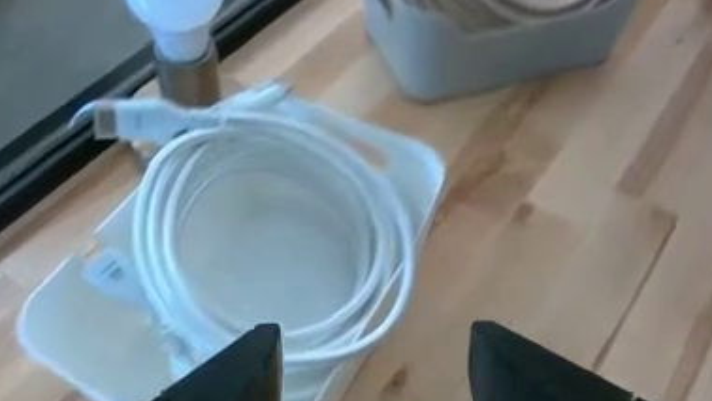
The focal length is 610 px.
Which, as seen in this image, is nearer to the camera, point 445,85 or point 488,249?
point 488,249

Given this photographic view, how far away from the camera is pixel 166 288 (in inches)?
11.21

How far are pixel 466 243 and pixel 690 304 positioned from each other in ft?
0.427

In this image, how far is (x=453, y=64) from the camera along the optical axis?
0.442 metres

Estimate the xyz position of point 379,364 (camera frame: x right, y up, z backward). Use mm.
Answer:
(13, -91, -333)

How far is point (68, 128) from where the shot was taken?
43.7 centimetres

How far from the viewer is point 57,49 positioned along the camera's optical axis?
6.396 feet

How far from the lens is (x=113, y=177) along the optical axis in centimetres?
42.7

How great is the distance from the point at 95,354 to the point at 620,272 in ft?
0.972

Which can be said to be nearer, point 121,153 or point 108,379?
point 108,379

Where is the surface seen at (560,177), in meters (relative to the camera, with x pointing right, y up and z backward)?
(0.136, 0.014, -0.420)

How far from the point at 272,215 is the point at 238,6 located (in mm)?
232

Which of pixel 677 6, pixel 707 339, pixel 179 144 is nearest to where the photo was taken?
pixel 179 144

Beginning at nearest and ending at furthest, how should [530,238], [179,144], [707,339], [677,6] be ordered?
[179,144], [707,339], [530,238], [677,6]

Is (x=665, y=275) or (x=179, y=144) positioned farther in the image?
(x=665, y=275)

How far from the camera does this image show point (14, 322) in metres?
0.350

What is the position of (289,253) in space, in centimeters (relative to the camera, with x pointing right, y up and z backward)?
(-4.2, -3.3, -37.7)

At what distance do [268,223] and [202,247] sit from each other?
4.6cm

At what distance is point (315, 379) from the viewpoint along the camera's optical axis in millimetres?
287

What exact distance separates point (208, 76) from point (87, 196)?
0.121 metres

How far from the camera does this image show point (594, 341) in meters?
0.341

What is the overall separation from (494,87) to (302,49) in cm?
16.1

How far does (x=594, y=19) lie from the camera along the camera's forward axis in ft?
1.488
